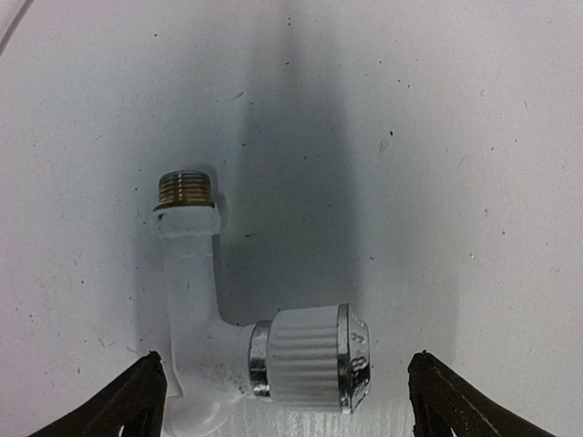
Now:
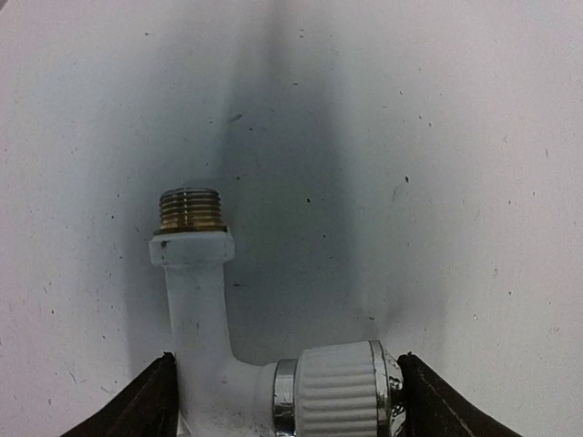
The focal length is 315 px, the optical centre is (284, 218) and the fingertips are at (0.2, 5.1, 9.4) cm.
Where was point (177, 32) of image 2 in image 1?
[183, 30]
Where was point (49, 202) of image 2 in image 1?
[78, 184]
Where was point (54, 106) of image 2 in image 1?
[78, 102]
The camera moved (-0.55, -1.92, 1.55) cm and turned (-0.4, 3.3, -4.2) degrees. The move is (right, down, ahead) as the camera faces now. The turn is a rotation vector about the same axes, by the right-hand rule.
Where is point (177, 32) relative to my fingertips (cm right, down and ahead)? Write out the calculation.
Same point in image 1: (183, 30)
Lens distortion: too large to triangulate
Depth ≈ 12.3 cm
Right of the camera ≈ -5.0 cm
Down from the camera ≈ -8.7 cm
Offset = (right, down, depth) - fingertips = (-5.0, -8.7, 12.3) - (0.2, 5.1, 9.4) = (-5.2, -13.8, 2.9) cm
Between the fingers? no
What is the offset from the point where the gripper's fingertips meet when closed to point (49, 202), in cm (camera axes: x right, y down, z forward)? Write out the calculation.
Same point in image 1: (78, 184)
Lens distortion: too large to triangulate
Depth ≈ 11.6 cm
Right of the camera ≈ -10.8 cm
Down from the camera ≈ -0.7 cm
Offset = (right, down, depth) - fingertips = (-10.8, -0.7, 11.6) - (0.2, 5.1, 9.4) = (-11.0, -5.8, 2.2) cm
Between the fingers? no
